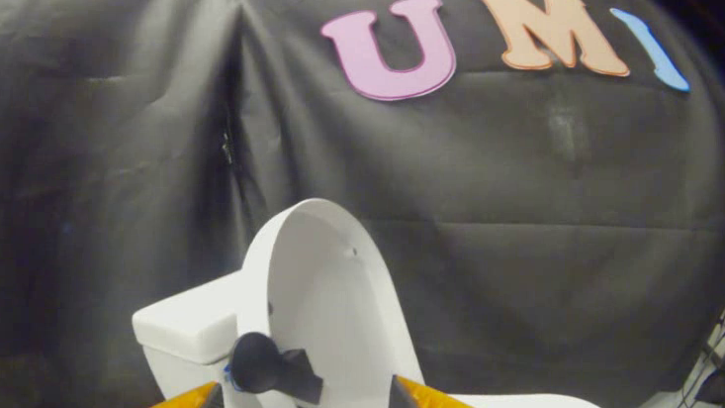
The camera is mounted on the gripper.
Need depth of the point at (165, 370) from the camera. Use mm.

about 230 mm

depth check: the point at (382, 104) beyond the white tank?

yes

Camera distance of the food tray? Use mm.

I can't spot any food tray.

